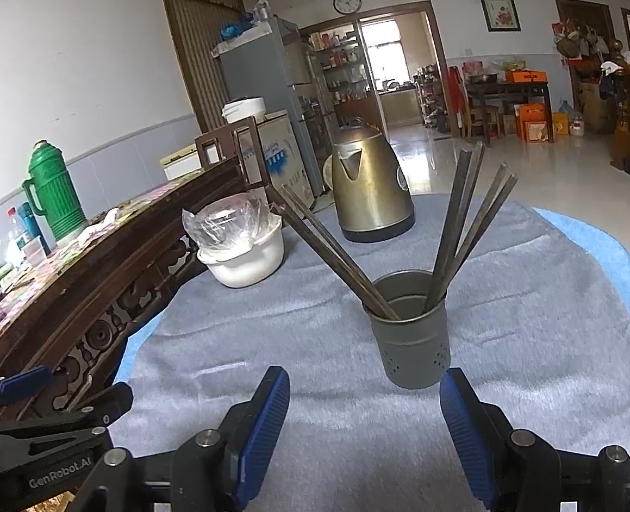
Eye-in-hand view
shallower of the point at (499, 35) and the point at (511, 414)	point at (511, 414)
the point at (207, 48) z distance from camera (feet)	8
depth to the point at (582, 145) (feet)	9
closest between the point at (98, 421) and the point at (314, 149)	point at (98, 421)
